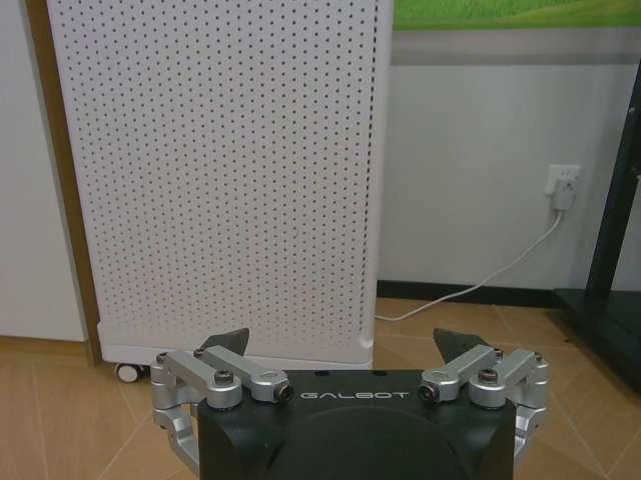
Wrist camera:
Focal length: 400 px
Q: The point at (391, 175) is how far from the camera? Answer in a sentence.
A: The point at (391, 175) sits 115.1 cm from the camera.
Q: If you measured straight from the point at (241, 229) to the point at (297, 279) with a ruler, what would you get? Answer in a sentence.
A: Going straight from the point at (241, 229) to the point at (297, 279) covers 13.4 cm.
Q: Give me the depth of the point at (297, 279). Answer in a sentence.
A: From the lens, the point at (297, 279) is about 71.4 cm away.
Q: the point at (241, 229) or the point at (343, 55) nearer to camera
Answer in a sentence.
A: Of the point at (343, 55) and the point at (241, 229), the one nearer the lens is the point at (343, 55).
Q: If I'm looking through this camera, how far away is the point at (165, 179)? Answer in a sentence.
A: By my estimate, the point at (165, 179) is 68.8 cm from the camera.
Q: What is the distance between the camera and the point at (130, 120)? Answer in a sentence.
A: The camera is separated from the point at (130, 120) by 66.4 cm.
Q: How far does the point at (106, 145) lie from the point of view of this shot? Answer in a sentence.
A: Measured from the camera, the point at (106, 145) is 68.2 cm away.
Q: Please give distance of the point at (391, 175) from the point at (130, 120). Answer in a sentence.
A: The actual distance between the point at (391, 175) and the point at (130, 120) is close to 71.6 cm.
